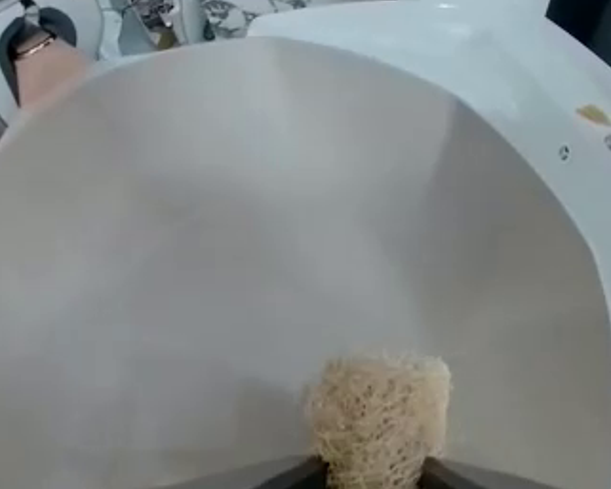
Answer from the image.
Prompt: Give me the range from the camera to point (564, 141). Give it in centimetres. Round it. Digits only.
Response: 24

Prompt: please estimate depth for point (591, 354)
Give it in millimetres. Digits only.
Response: 114

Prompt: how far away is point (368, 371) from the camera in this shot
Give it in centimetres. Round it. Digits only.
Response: 10

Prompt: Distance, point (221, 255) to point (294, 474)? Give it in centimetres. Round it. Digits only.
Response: 14

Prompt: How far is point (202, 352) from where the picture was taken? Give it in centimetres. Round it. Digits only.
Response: 17

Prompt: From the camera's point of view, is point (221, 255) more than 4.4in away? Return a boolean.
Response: true

